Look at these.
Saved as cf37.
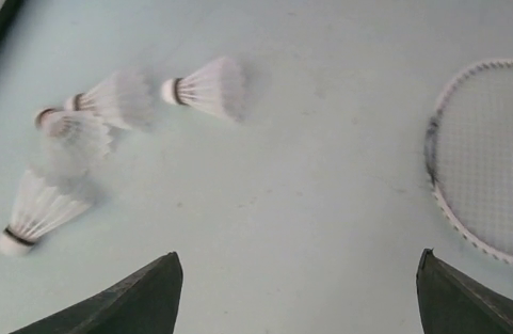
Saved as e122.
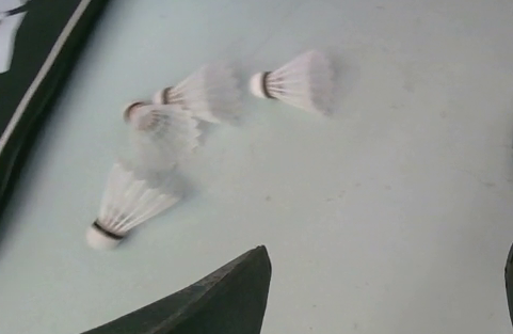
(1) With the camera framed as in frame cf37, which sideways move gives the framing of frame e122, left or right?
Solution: left
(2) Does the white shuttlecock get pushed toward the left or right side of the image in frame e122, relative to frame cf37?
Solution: right
